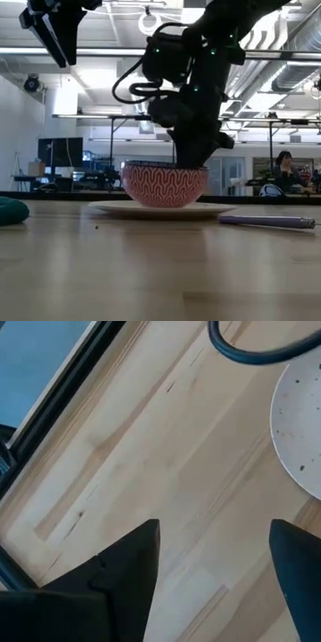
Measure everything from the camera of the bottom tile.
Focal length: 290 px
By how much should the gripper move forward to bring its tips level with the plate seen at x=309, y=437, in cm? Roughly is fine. 22
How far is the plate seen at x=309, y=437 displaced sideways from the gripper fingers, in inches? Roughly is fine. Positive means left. -5
